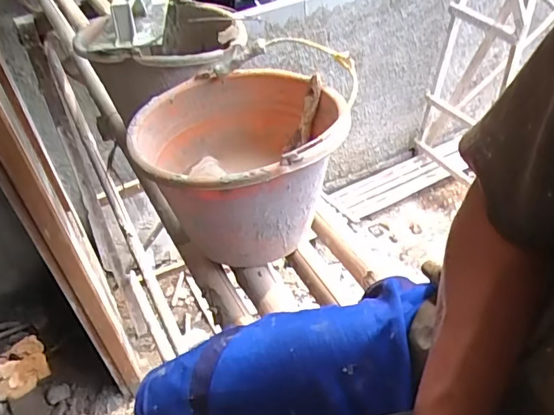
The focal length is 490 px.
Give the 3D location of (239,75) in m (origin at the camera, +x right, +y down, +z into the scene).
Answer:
(-0.055, -0.194, 0.725)

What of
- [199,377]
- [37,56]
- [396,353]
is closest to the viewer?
[396,353]

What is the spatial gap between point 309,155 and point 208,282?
0.817 ft

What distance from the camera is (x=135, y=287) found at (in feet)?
7.017

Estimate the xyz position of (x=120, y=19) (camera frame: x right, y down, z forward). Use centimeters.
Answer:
(-25.1, -30.0, 78.9)

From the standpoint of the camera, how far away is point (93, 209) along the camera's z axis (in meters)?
2.115

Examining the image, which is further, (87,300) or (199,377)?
(87,300)

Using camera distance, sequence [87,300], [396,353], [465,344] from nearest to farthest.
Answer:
[465,344]
[396,353]
[87,300]

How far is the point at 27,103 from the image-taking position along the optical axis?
2465 mm

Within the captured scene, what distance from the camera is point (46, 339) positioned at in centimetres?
256.8

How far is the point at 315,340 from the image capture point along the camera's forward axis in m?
0.464

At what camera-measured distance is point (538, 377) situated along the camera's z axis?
0.321 metres

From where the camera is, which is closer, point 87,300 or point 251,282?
point 251,282

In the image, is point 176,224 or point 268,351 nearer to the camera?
point 268,351

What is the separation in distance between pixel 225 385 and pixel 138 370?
2.143 meters

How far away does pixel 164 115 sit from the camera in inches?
27.47

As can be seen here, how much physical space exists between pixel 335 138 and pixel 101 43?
1.476 ft

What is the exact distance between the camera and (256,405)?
464 millimetres

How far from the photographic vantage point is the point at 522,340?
13.09 inches

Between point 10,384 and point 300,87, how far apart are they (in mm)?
2448

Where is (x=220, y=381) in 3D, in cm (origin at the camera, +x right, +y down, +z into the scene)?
(-5.4, 16.6, 47.2)

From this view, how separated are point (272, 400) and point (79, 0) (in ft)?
5.756

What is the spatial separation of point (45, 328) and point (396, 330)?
8.531 ft
